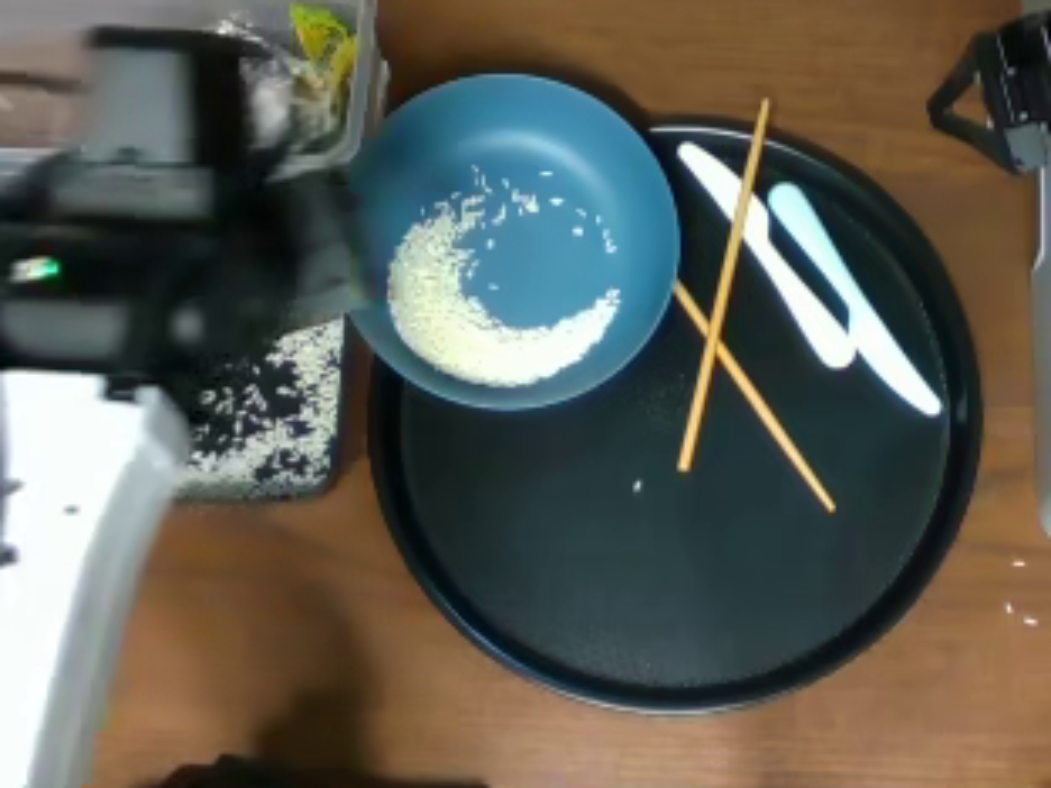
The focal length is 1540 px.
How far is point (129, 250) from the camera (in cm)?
49.6
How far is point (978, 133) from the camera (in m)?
0.719
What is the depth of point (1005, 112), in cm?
68.2
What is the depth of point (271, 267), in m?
0.630
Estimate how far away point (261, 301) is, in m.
0.617
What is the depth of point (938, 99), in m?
0.746
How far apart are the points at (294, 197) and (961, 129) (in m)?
0.311
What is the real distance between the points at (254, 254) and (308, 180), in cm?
6.1
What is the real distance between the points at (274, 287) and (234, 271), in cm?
9.4
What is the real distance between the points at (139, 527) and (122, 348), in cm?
5.8
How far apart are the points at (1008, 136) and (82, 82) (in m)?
0.385
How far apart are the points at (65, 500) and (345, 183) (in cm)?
26.2
